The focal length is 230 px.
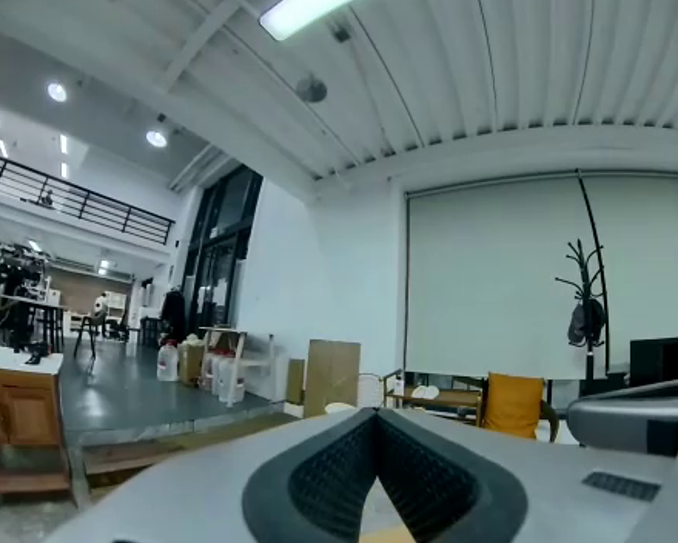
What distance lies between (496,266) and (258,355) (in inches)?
107.85

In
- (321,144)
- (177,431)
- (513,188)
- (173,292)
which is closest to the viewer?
(177,431)

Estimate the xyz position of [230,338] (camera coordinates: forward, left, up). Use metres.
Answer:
(2.813, 1.399, -0.824)

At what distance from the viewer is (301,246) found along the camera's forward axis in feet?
9.733

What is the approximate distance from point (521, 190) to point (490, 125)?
2.262 feet

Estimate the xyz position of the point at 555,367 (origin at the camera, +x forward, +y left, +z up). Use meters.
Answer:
(1.270, -1.699, -0.745)

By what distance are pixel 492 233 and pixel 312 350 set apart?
2.164 meters

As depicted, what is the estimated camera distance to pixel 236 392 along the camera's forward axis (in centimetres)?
221.6

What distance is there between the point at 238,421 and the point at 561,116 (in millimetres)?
4089

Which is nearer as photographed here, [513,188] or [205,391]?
[513,188]

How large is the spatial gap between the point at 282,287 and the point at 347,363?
1.327 meters

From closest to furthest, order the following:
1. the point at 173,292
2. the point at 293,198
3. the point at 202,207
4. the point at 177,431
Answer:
1. the point at 177,431
2. the point at 293,198
3. the point at 173,292
4. the point at 202,207

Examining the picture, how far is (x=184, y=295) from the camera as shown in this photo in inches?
219.47

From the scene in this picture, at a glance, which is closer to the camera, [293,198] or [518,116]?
[518,116]

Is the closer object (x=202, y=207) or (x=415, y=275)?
(x=415, y=275)

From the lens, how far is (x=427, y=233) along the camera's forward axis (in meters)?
2.268

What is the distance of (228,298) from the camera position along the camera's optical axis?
4253 millimetres

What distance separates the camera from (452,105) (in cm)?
164.4

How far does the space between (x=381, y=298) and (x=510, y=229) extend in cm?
139.0

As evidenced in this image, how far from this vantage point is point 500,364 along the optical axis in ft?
5.086

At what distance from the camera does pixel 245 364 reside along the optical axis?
7.213 ft

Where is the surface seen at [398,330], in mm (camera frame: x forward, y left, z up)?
(1994, -527, -534)

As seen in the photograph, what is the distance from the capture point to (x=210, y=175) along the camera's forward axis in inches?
231.62
